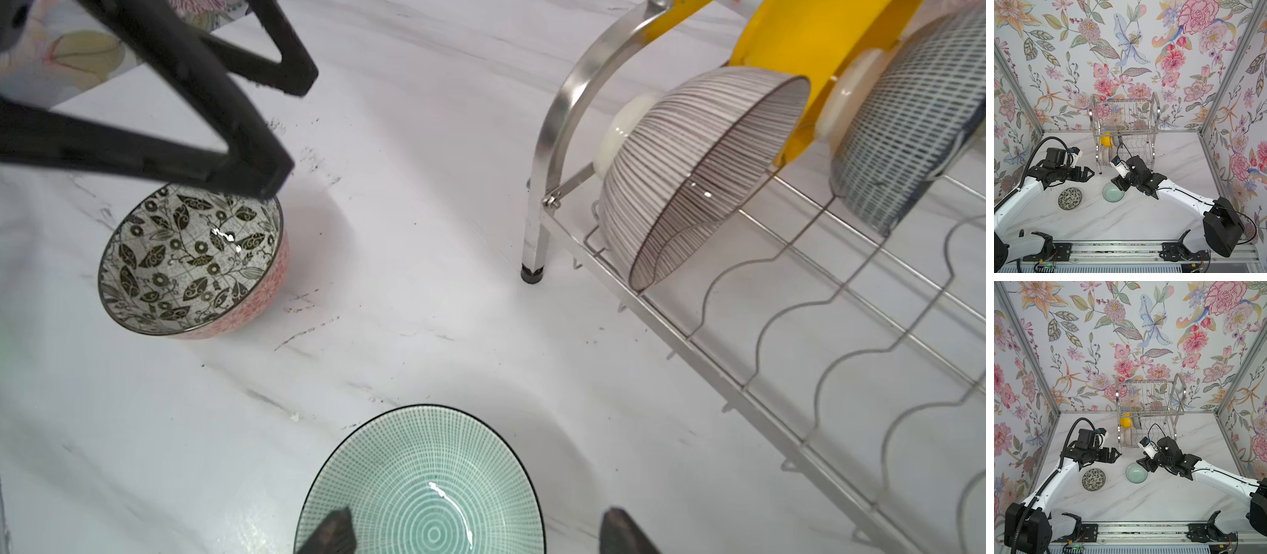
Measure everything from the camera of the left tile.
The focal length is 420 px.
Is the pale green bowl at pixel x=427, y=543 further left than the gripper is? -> Yes
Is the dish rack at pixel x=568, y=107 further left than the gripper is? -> No
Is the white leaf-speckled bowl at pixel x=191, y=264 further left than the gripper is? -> Yes
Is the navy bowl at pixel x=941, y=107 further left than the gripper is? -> No
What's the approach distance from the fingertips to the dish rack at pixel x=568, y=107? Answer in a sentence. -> Moving straight along its axis, the tool tip reaches the level of the dish rack at pixel x=568, y=107 after 14.7 cm.
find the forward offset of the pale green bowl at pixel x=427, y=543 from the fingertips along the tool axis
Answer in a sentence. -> The axial distance from the jaws to the pale green bowl at pixel x=427, y=543 is 9.2 cm.
